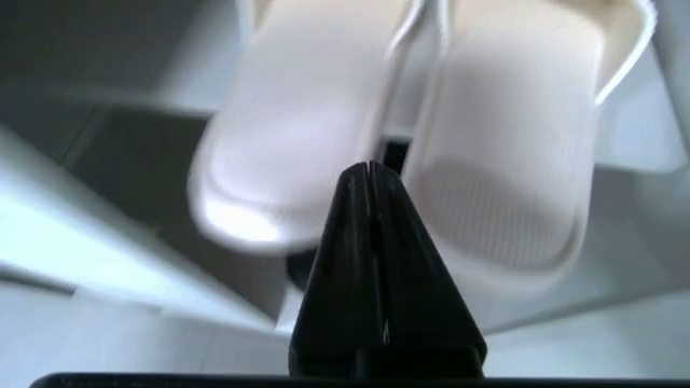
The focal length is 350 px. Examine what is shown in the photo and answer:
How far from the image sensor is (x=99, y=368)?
65.5 cm

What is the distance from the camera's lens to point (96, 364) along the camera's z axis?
2.157ft

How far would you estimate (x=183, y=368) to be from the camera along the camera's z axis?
2.162 ft

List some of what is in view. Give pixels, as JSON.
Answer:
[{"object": "white slippers", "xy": [507, 140]}]
